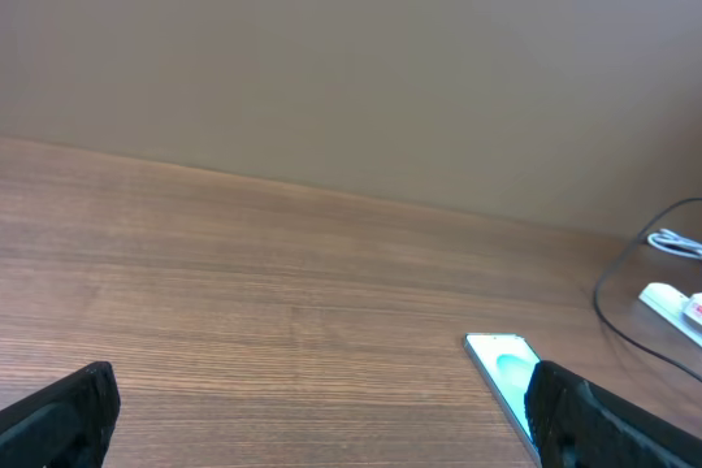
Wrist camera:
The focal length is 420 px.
<question>Tell the distance of the fingers tips to the phone. Use centimetres. Format: JSON</question>
<answer>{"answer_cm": 34.7}</answer>
